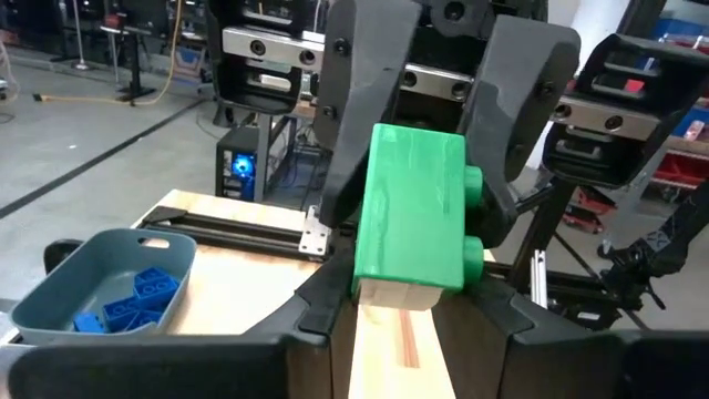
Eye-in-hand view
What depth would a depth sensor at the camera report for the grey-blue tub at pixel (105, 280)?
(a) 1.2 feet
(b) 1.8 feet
(b) 1.8 feet
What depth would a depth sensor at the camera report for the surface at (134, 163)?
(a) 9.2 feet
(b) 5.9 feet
(a) 9.2 feet
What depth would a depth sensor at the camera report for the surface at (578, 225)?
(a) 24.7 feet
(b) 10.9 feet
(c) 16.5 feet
(b) 10.9 feet
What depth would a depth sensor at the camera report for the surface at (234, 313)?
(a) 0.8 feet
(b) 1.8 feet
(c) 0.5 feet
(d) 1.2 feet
(b) 1.8 feet
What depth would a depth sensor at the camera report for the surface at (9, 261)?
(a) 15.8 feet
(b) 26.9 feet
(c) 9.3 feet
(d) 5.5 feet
(d) 5.5 feet
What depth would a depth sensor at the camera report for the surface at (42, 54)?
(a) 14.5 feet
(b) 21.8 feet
(a) 14.5 feet
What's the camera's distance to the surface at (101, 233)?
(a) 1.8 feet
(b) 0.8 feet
(a) 1.8 feet
